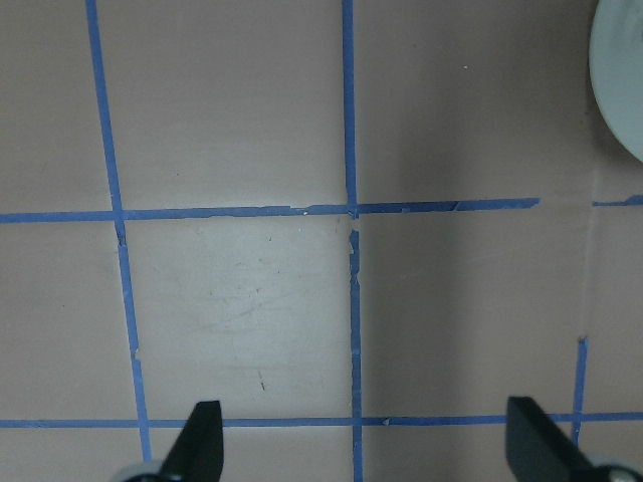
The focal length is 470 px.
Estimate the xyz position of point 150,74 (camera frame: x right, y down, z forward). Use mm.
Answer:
(-167, -162, 447)

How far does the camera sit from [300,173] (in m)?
0.463

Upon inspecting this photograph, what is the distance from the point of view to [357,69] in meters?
0.441

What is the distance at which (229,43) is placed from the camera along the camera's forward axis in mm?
439

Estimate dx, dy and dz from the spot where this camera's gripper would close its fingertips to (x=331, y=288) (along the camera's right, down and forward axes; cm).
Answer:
(-0.5, -0.9, 32.8)

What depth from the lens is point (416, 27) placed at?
431 millimetres

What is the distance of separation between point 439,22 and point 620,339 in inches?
14.75

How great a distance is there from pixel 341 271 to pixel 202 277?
14.6 centimetres

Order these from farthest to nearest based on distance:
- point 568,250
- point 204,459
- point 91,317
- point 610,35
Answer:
1. point 91,317
2. point 568,250
3. point 610,35
4. point 204,459

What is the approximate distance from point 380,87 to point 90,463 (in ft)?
1.737

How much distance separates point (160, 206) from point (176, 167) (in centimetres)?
4.4

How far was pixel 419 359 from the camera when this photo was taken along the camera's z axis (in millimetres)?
503

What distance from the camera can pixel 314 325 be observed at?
1.631 ft

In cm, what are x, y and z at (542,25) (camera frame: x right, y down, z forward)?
(20.1, -20.0, 42.8)

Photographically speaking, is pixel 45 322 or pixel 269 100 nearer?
pixel 269 100

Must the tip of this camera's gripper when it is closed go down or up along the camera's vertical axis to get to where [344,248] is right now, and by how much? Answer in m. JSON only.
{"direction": "up", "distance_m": 0.052}

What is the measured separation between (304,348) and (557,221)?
0.290 m

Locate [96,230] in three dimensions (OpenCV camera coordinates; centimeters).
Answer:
(-23.5, -1.3, 48.2)

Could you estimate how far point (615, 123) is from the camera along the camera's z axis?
420 mm

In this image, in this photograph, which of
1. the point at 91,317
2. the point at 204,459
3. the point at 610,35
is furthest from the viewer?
the point at 91,317

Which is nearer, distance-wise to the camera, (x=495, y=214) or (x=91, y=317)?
(x=495, y=214)

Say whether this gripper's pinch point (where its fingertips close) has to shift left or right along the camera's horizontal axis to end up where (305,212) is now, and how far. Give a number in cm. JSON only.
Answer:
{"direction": "left", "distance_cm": 3.1}

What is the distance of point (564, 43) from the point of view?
431 millimetres

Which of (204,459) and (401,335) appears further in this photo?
(401,335)

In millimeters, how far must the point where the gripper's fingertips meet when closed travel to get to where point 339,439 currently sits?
401

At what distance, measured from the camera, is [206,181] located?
467 millimetres

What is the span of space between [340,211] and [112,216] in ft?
0.767
